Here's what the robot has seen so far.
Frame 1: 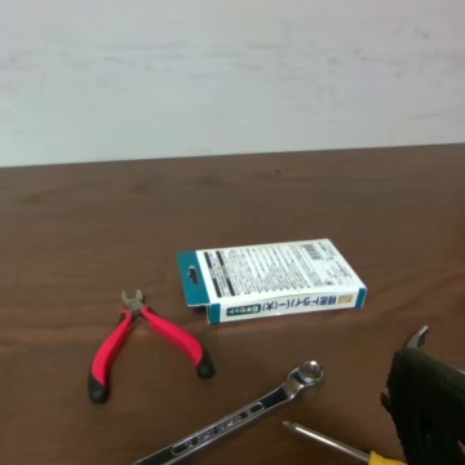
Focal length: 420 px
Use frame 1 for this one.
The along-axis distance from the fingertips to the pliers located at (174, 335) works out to 18.3 cm.
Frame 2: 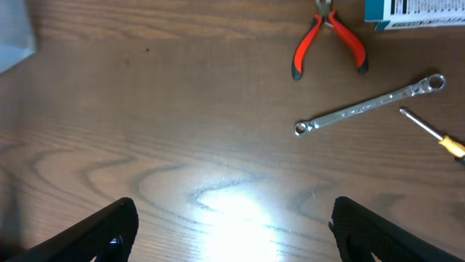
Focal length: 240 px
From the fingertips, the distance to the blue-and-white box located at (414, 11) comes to 29.2 cm.
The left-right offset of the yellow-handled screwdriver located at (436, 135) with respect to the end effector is 22.6 cm to the right.
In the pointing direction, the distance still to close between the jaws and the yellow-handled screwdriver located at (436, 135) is 16.2 cm.
